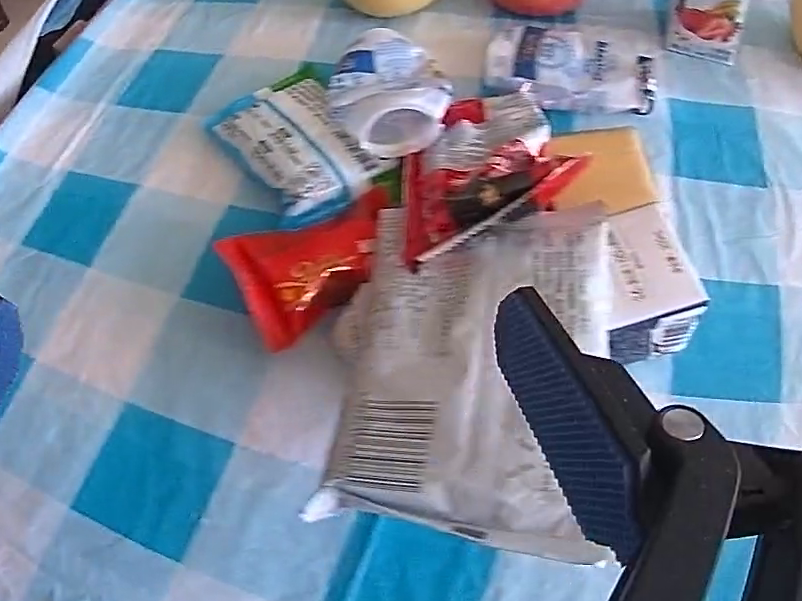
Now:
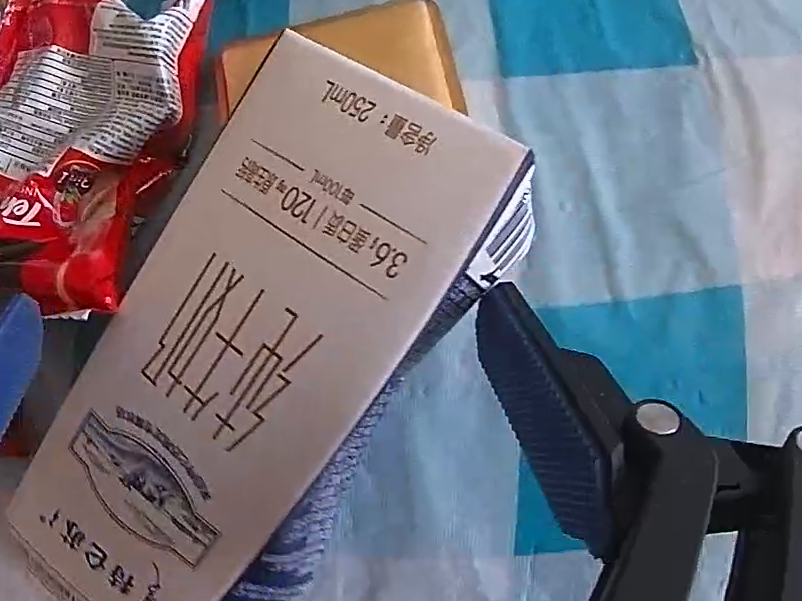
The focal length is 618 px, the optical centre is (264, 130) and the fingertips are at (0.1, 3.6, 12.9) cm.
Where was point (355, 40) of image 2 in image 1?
[606, 145]
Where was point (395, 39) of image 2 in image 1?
[631, 146]
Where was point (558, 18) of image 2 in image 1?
[704, 155]
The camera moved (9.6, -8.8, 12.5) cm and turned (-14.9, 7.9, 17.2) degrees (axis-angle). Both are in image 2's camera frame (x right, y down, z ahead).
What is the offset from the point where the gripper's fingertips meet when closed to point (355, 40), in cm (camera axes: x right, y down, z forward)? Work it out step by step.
In image 1: (606, 145)
Lens distortion: too large to triangulate
Depth ≈ 15.2 cm
Right of the camera = (x − centre x) × depth ÷ focal length = (355 − 264) × 15.2 ÷ 618 = 2.2 cm
Down from the camera = (y − centre y) × depth ÷ focal length = (40 − 130) × 15.2 ÷ 618 = -2.2 cm
From the fingertips = (right, down, depth) − fingertips = (2.2, -2.2, 15.2) − (0.1, 3.6, 12.9) = (2.1, -5.8, 2.3) cm
Would the fingertips close on that exact spot? no
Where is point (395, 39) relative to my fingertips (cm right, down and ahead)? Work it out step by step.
In image 1: (631, 146)
Lens distortion: too large to triangulate
Depth ≈ 14.9 cm
Right of the camera = (x − centre x) × depth ÷ focal length = (395 − 264) × 14.9 ÷ 618 = 3.2 cm
Down from the camera = (y − centre y) × depth ÷ focal length = (39 − 130) × 14.9 ÷ 618 = -2.2 cm
From the fingertips = (right, down, depth) − fingertips = (3.2, -2.2, 14.9) − (0.1, 3.6, 12.9) = (3.1, -5.8, 2.0) cm
Would the fingertips close on that exact spot? no
